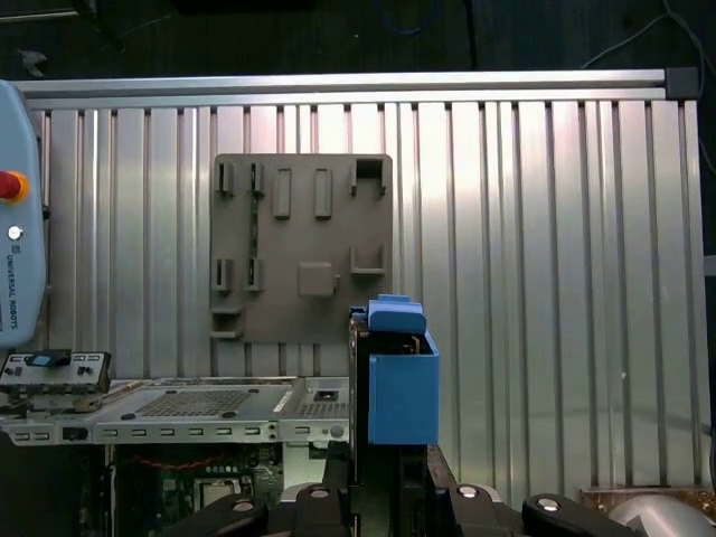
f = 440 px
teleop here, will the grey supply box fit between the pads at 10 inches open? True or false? true
